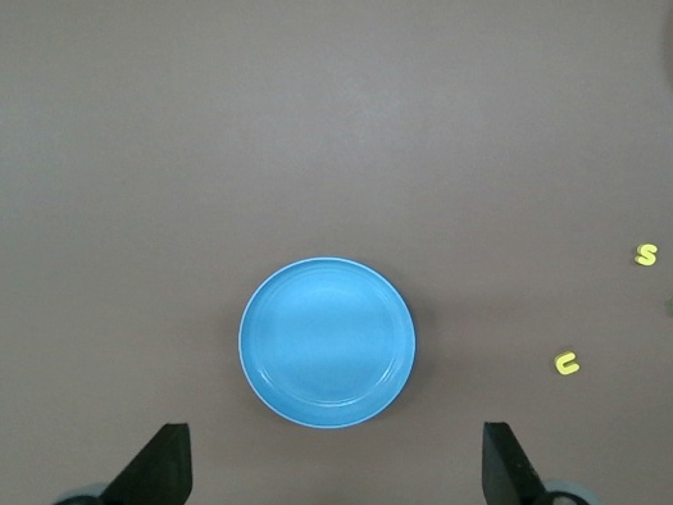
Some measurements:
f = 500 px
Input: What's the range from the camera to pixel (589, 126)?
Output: 21.0 inches
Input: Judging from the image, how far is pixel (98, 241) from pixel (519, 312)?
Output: 19.4 inches
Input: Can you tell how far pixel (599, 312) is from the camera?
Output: 21.9 inches
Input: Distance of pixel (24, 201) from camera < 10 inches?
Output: No
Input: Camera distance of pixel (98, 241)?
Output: 23.1 inches
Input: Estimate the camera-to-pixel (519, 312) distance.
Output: 22.2 inches
